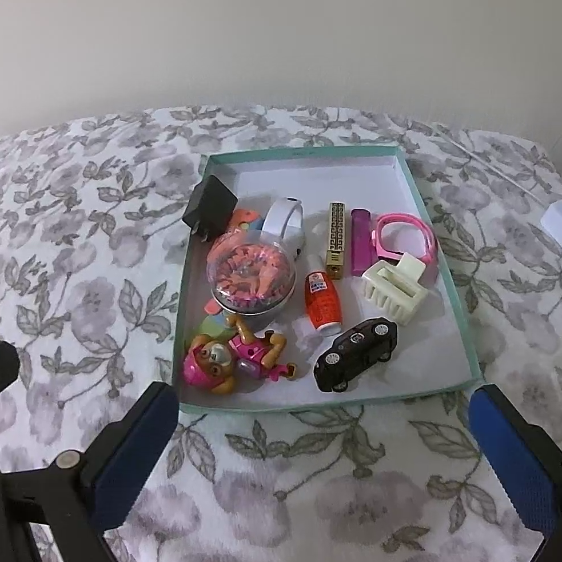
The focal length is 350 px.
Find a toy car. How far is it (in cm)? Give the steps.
Pixel: (356, 354)
Edges: (315, 381), (396, 324)
Size in pixels = √((396 − 315)² + (381 − 324)²) = 99 px
True size ≈ 7.3 cm
Distance from the camera = focal length × true size / size in pixels = 350 × 7.3 / 99 = 25.8 cm
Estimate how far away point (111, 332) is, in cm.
28.3
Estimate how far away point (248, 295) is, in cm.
25.5
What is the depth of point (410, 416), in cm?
25.0
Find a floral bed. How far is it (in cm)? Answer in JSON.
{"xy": [29, 234], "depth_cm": 35.2}
